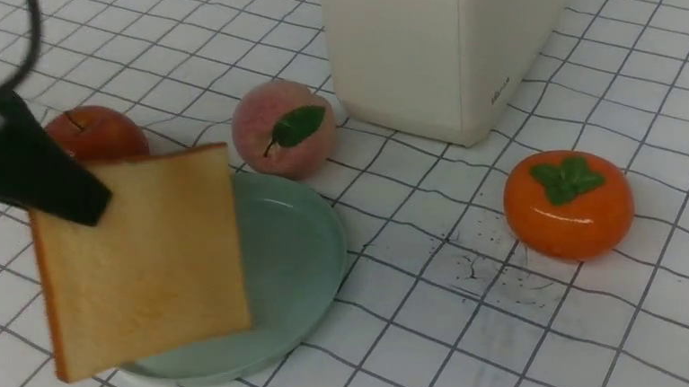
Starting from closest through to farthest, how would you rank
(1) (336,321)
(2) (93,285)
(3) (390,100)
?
(2) (93,285), (1) (336,321), (3) (390,100)

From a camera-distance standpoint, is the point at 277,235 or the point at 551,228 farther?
the point at 277,235

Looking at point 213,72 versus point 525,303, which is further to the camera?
point 213,72

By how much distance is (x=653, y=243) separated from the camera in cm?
55.1

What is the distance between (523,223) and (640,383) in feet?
0.410

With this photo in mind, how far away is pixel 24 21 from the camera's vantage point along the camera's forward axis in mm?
907

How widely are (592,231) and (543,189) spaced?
0.138 ft

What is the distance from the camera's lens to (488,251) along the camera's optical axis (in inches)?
22.49

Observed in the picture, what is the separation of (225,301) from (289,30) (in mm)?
400

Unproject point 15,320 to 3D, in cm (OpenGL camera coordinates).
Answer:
(-23.1, -9.0, -60.4)

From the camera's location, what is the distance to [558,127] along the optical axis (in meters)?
0.656

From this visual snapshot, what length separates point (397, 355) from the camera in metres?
0.522

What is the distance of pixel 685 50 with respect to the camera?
27.62 inches

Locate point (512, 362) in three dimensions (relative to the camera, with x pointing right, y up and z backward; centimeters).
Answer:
(10.5, -10.6, -50.3)

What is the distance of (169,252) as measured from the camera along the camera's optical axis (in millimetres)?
481

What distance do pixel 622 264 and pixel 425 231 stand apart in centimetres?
14.3

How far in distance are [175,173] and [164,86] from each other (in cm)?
33.1

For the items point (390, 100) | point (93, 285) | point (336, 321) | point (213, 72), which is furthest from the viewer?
point (213, 72)

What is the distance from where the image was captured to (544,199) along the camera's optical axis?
0.521 meters

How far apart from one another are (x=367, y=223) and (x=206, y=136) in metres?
0.191

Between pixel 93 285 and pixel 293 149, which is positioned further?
pixel 293 149

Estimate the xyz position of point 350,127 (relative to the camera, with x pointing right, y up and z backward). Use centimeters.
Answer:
(0.6, 5.6, -69.8)

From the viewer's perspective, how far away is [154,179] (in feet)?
1.546
